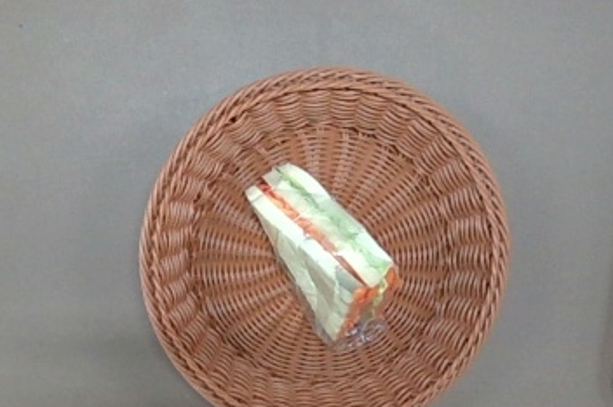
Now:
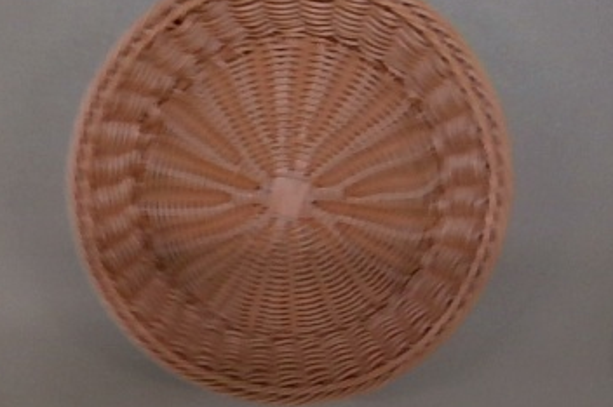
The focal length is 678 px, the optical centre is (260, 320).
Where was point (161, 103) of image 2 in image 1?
[211, 185]
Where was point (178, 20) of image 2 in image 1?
[234, 118]
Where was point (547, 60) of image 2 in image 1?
[526, 140]
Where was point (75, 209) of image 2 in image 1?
[147, 276]
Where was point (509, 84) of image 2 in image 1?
[497, 160]
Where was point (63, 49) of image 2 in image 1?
[124, 142]
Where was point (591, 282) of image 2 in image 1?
[574, 319]
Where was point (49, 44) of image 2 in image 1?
[112, 138]
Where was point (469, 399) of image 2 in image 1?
out of view
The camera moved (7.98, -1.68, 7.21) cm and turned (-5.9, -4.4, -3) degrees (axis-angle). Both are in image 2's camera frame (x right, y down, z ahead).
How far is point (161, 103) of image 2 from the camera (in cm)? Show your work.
Same point in image 1: (211, 185)
Lens distortion: small
Without the rotation = (211, 185) rotated by (5.9, 4.4, 3) degrees = (272, 110)
Disparity in x = 272 - 161 = 111 px
Pixels from centre = 272 - 260 = 12 px
Depth = (focal length · move right - pixels from centre · move ahead) / disparity = (678 · 7.98 - 12 · 7.21) / 111 = (5410.44 - 86.52) / 111 = 5323.92 / 111 = 48.0 cm
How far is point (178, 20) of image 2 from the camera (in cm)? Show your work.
Same point in image 1: (234, 118)
Lens distortion: small
Without the rotation = (234, 118) rotated by (5.9, 4.4, 3) degrees = (299, 39)
Disparity in x = 299 - 178 = 121 px
Pixels from centre = 299 - 260 = 39 px
Depth = (focal length · move right - pixels from centre · move ahead) / disparity = (678 · 7.98 - 39 · 7.21) / 121 = (5410.44 - 281.19) / 121 = 5129.25 / 121 = 42.4 cm
